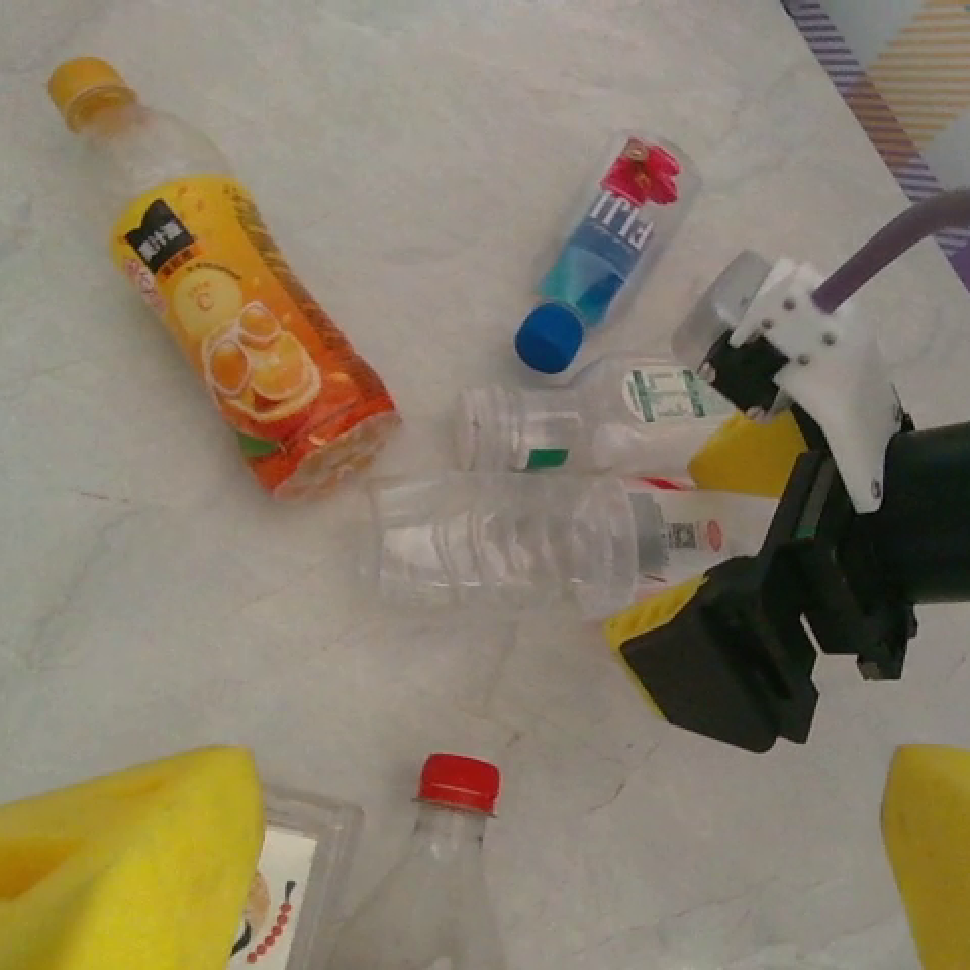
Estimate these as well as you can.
Cutting away the image from the top down, is the red-capped plastic bottle at column 427, row 918 gone before the orange-capped bottle at column 310, row 413?

no

Suppose a hand presses on the camera-view left side of the red-capped plastic bottle at column 427, row 918 and shoves it sideways; will the red-capped plastic bottle at column 427, row 918 go away from the gripper or toward the gripper?

toward the gripper

